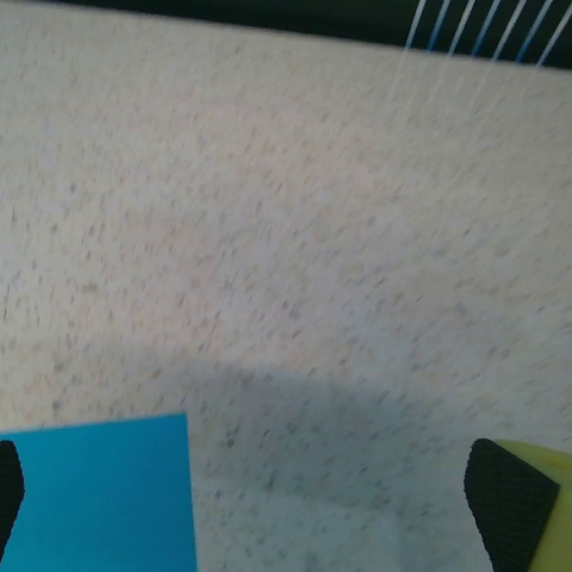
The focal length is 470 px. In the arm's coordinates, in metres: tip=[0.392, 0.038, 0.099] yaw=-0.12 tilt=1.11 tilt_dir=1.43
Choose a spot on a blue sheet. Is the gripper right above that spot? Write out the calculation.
Blue sheet: at (105, 502)
Where the gripper would land: (229, 543)
Offset right in the picture ≈ -0.047 m
Offset up in the picture ≈ 0.012 m
Picture right, in the arm's axes = (cos(yaw), sin(yaw)) = (cos(-0.12), sin(-0.12)) = (0.993, -0.120)
Picture up, in the arm's axes = (-sin(yaw), cos(yaw)) = (0.120, 0.993)
Move = offset right · picture right + offset up · picture up = -0.047 · (0.993, -0.120) + 0.012 · (0.120, 0.993) = (-0.045, 0.018) m
Goal = tip + move = (0.392, 0.038) + (-0.045, 0.018) = (0.347, 0.056) m
Length of the move = √((-0.045)² + 0.018²) = 0.048 m
Lined up (within 0.02 m)? 0.048 ≥ 0.02, so no
